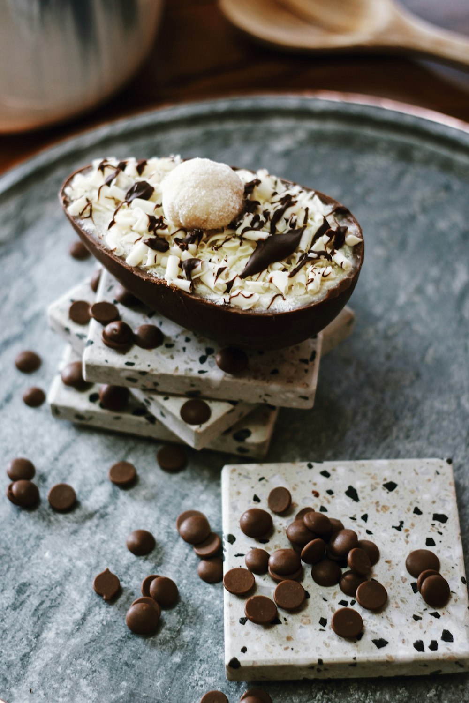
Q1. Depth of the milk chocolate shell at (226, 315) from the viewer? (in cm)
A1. Approximately 37.3 cm.

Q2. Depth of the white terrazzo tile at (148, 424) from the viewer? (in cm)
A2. Approximately 41.9 cm.

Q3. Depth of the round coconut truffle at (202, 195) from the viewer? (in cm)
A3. Approximately 38.2 cm.

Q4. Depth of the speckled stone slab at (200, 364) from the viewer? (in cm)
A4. Approximately 40.0 cm.

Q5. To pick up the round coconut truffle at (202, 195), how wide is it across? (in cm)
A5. I'd put it at 3.0 cm.

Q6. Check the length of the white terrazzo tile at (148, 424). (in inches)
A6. I'd put the white terrazzo tile at (148, 424) at 3.6 in.

